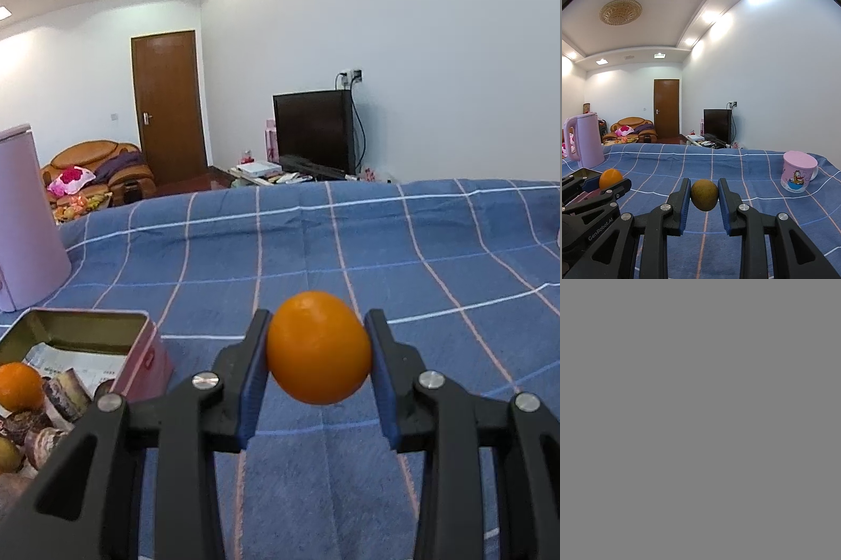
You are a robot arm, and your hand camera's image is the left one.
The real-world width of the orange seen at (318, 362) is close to 3.2cm.
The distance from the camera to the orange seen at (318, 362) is 9.0cm.
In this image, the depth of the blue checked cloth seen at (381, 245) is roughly 36.6cm.
